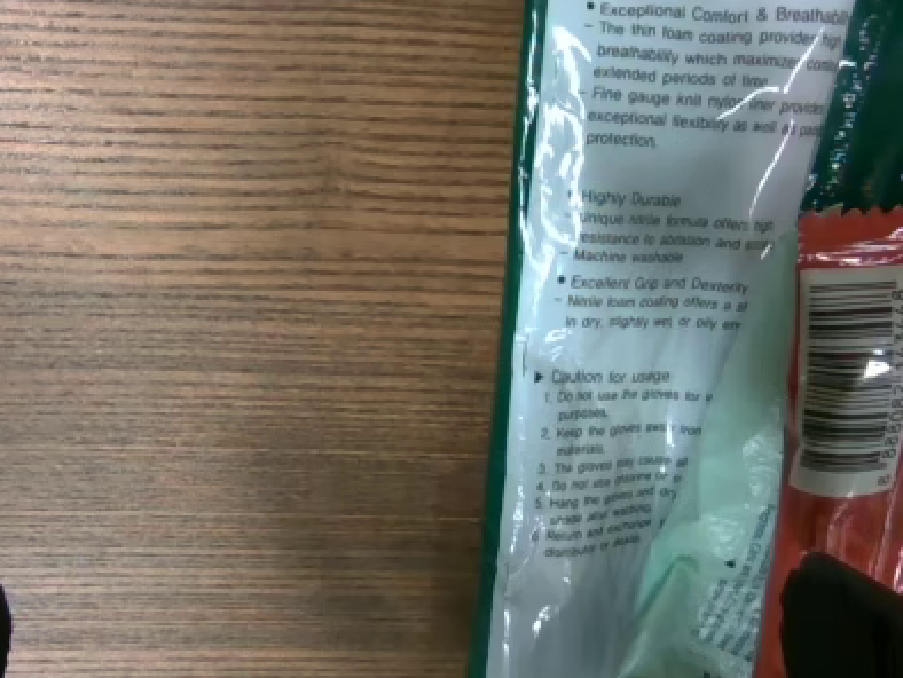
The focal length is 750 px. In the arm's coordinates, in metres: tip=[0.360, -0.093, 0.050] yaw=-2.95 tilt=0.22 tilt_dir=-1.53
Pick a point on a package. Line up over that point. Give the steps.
Package: pixel (686, 17)
Where the gripper would land: (383, 433)
Gap right in the image ≈ 0.050 m
Gap up in the image ≈ 0.079 m
Image right, in the arm's axes = (cos(yaw), sin(yaw)) = (cos(-2.95), sin(-2.95)) = (-0.982, -0.190)
Image up, in the arm's axes = (-sin(yaw), cos(yaw)) = (0.190, -0.982)
Move = gap right * image right + gap up * image up = 0.050 * (-0.982, -0.190) + 0.079 * (0.190, -0.982) = (-0.034, -0.087) m
Target = tip + move = (0.360, -0.093) + (-0.034, -0.087) = (0.326, -0.180) m
Distance to move = sqrt((-0.034)^2 + (-0.087)^2) = 0.093 m
Lined up before moving (within 0.02 m)? 0.093 >= 0.02, so no
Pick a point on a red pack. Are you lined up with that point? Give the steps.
Red pack: pixel (890, 317)
Where the gripper would land: (383, 433)
Gap right in the image ≈ 0.067 m
Gap up in the image ≈ 0.035 m
Image right, in the arm's axes = (cos(yaw), sin(yaw)) = (cos(-2.95), sin(-2.95)) = (-0.982, -0.190)
Image up, in the arm's axes = (-sin(yaw), cos(yaw)) = (0.190, -0.982)
Move = gap right * image right + gap up * image up = 0.067 * (-0.982, -0.190) + 0.035 * (0.190, -0.982) = (-0.059, -0.047) m
Target = tip + move = (0.360, -0.093) + (-0.059, -0.047) = (0.301, -0.140) m
Distance to move = sqrt((-0.059)^2 + (-0.047)^2) = 0.075 m
Lined up (within 0.02 m)? 0.075 >= 0.02, so no
